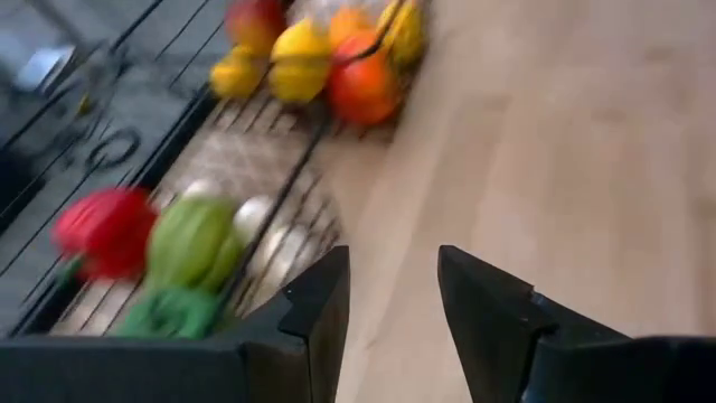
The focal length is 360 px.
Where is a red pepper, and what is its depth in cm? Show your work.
Position in the image: (103, 227)
Opposite edges: (106, 190), (106, 277)
Size in pixels = 277 - 190 = 87 px
Actual size ~ 7.8 cm
Distance = focal length * actual size / size in pixels = 360 * 7.8 / 87 = 32.3 cm
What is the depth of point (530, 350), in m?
0.06
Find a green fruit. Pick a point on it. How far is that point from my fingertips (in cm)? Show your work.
Where the fingertips would meet: at (394, 268), depth ~ 11.0 cm
Green fruit: at (197, 244), depth ~ 27.5 cm
Ahead = object depth - fingertip depth = 27.5 - 11.0 = 16.5 cm
Right of the fingertips ~ -13.5 cm
Down from the fingertips ~ 1.1 cm
Total distance = sqrt(ahead**2 + right**2 + down**2) = sqrt(16.5**2 + (-13.5)**2 + 1.1**2) = 21.3 cm
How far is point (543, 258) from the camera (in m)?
0.26
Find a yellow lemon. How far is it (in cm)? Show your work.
Position in the image: (302, 48)
Opposite edges: (272, 57), (329, 65)
Size in pixels = sqrt((329 - 272)**2 + (65 - 57)**2) = 58 px
Actual size ~ 4.9 cm
Distance = focal length * actual size / size in pixels = 360 * 4.9 / 58 = 30.4 cm
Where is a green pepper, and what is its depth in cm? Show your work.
Position in the image: (172, 312)
Opposite edges: (130, 312), (213, 314)
Size in pixels = sqrt((213 - 130)**2 + (314 - 312)**2) = 83 px
Actual size ~ 5.3 cm
Distance = focal length * actual size / size in pixels = 360 * 5.3 / 83 = 23.0 cm
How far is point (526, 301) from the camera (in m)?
0.07
